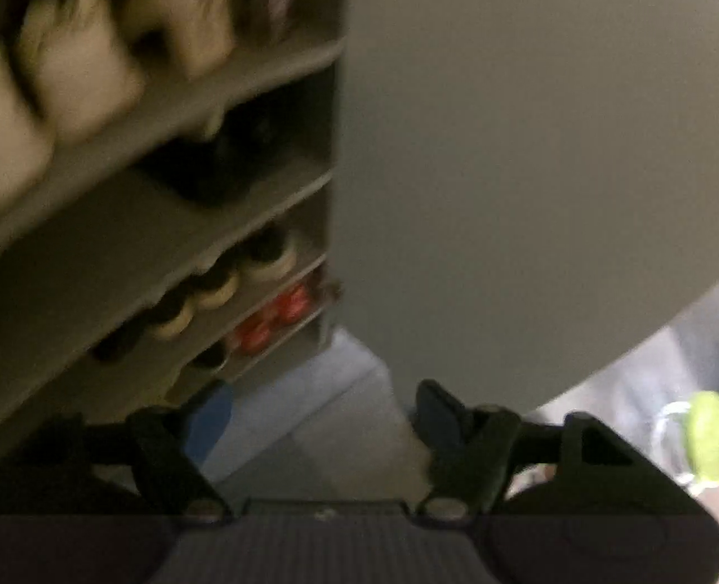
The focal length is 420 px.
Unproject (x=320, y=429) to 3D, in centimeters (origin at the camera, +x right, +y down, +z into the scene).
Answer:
(-7.8, 28.8, 84.0)

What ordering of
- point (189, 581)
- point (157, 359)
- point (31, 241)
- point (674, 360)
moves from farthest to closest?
point (674, 360) → point (157, 359) → point (31, 241) → point (189, 581)

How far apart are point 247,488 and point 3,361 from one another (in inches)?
22.31

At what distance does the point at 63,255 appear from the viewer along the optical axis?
371mm

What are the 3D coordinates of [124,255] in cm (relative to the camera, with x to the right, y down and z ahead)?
(-24.2, -3.8, 38.3)

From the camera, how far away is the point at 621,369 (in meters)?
1.071

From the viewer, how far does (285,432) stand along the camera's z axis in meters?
0.822

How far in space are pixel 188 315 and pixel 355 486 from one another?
506mm

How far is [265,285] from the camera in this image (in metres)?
0.594

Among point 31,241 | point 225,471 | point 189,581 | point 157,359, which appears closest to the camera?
point 189,581

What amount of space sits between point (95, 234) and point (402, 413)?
2.359 feet

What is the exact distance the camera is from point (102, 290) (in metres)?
0.361

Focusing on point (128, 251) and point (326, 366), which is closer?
point (128, 251)

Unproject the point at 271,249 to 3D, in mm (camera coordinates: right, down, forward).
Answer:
(-121, -59, 569)

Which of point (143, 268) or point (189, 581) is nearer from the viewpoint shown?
point (189, 581)

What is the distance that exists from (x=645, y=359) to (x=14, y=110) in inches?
59.23

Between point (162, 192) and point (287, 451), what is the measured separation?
58.5 cm

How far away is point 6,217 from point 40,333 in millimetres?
169

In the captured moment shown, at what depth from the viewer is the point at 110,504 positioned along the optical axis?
5.5 cm

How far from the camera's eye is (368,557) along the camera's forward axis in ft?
0.163

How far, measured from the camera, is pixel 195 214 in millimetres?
416

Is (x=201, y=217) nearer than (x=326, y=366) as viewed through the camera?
Yes

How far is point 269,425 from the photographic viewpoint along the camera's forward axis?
82.5 centimetres
